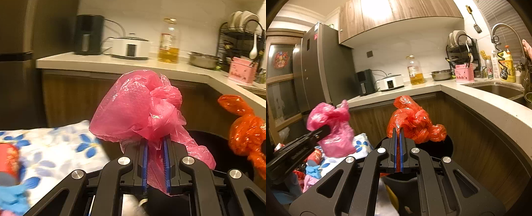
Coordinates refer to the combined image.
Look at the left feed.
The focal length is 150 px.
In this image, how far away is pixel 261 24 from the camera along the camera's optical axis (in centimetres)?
75.0

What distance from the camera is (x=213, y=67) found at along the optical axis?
3.358ft

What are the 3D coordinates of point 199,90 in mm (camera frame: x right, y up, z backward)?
(366, 95, -782)

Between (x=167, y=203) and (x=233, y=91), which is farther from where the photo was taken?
(x=233, y=91)

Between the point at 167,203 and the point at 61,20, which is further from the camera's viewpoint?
the point at 61,20

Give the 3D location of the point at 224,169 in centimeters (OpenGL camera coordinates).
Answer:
(23.0, -16.7, -32.3)

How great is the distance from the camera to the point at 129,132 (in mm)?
104

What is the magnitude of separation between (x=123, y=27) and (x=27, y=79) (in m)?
0.857

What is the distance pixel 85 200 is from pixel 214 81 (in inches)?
28.99

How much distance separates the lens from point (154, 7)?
106.5cm

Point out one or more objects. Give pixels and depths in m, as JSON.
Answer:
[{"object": "crumpled pink plastic bag", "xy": [139, 110], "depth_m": 0.104}, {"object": "flowered tablecloth", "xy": [63, 150], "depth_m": 0.370}]

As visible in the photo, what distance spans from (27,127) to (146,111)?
95.9cm

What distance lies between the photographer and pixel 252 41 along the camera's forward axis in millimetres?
866

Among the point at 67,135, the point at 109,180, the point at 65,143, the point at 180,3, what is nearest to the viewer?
the point at 109,180

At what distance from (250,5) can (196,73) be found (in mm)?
1034

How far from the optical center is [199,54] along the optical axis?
39.70 inches

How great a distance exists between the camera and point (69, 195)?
5.6 centimetres

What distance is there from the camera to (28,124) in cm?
77.0
